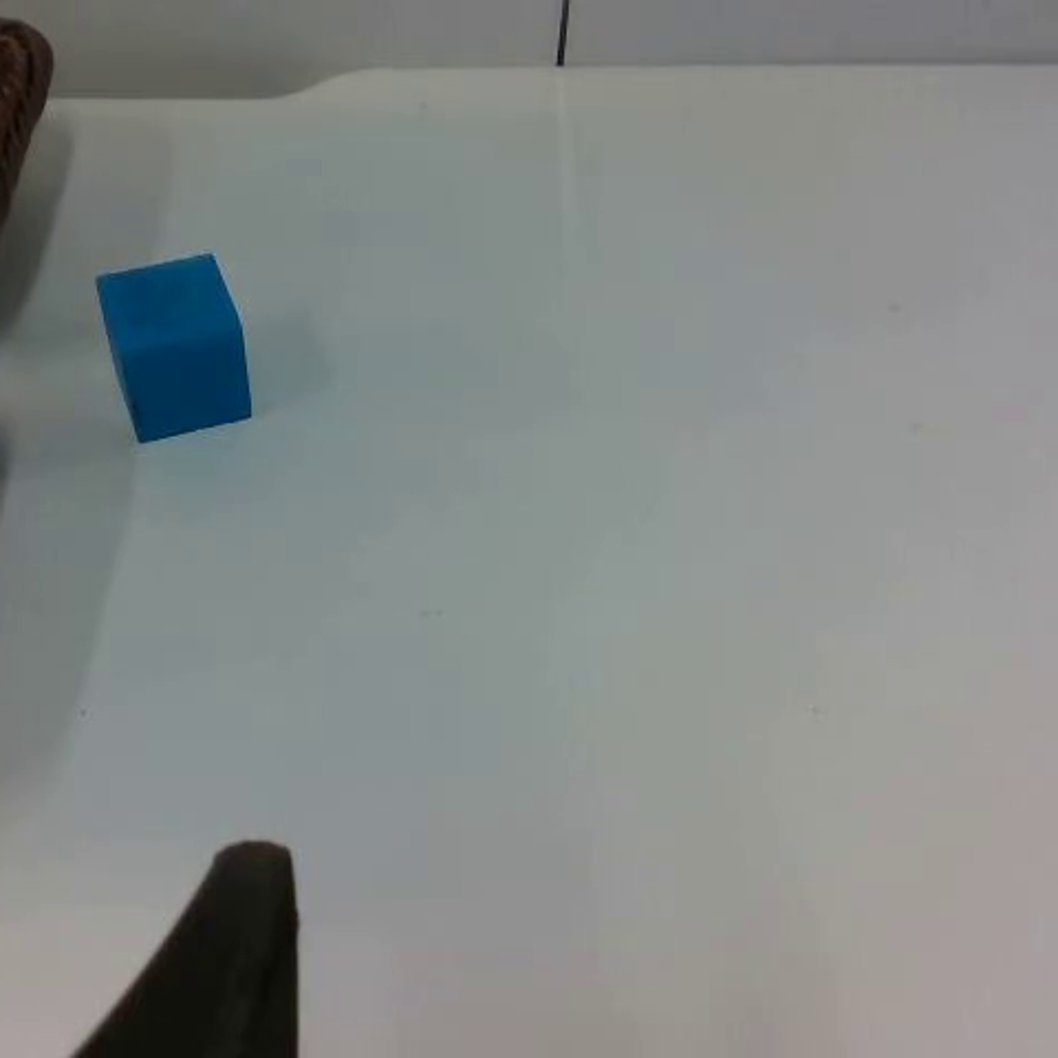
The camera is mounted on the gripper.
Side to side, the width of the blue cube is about 51 mm.
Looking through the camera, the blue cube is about 514 mm away.
